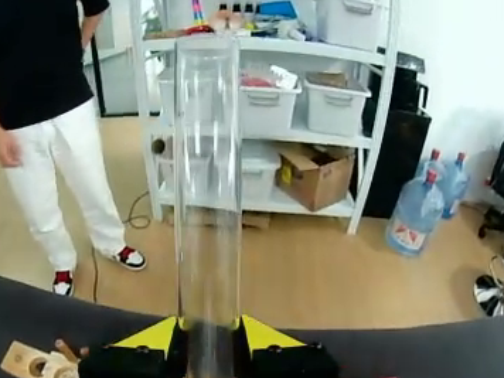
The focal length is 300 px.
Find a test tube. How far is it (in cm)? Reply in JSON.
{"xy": [205, 118], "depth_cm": 8.6}
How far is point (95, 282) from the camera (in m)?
1.346
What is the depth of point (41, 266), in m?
1.435
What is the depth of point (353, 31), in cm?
100.2
